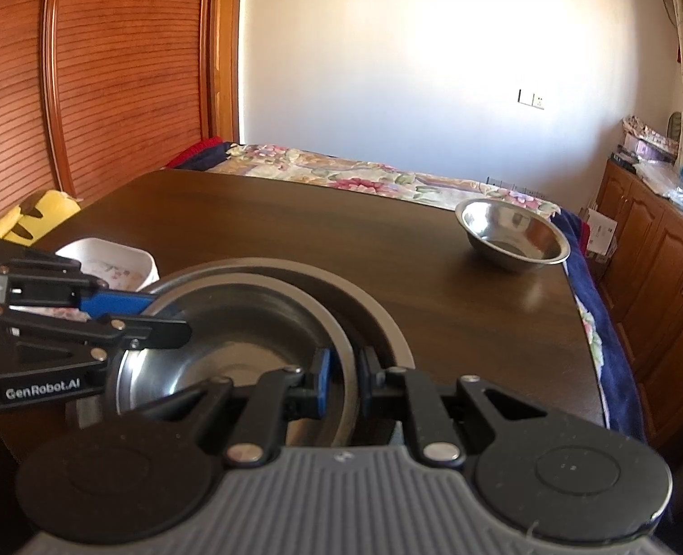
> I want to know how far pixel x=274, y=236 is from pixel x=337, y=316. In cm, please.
21 centimeters
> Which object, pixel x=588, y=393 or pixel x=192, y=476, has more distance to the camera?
Pixel x=588, y=393
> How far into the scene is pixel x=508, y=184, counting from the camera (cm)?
184 centimeters
